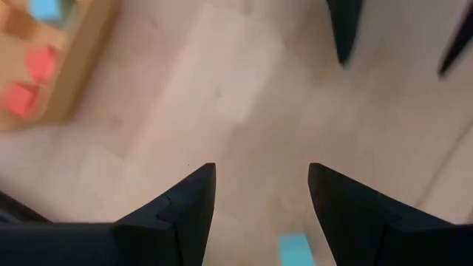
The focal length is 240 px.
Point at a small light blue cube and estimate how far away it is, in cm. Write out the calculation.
Location: (294, 248)
Endpoints: (278, 249), (310, 249)
Apparent size = 310 − 278 = 32 px
Actual size ≈ 2.9 cm
Depth = focal length × actual size ÷ apparent size = 240 × 2.9 ÷ 32 = 21.8 cm
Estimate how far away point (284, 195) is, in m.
0.250
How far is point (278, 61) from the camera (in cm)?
24.2
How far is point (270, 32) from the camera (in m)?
0.241
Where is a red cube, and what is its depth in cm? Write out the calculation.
Location: (20, 97)
Endpoints: (15, 113), (25, 84)
Apparent size = √((25 − 15)² + (113 − 84)²) = 31 px
Actual size ≈ 3.1 cm
Depth = focal length × actual size ÷ apparent size = 240 × 3.1 ÷ 31 = 24.0 cm
